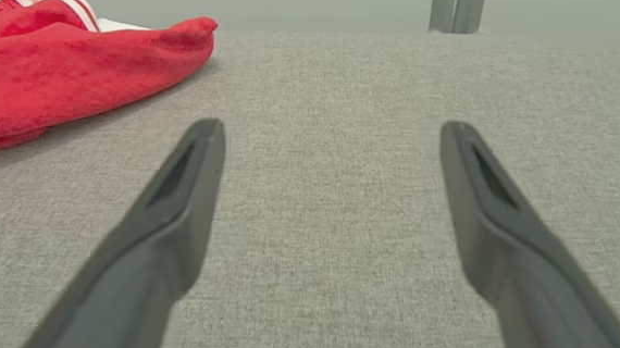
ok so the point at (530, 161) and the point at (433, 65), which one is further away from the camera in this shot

the point at (433, 65)

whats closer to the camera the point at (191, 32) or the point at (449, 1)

the point at (191, 32)

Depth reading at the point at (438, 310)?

22.7 cm

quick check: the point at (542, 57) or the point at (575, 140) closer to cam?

the point at (575, 140)

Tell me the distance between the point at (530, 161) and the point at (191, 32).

22.6 cm

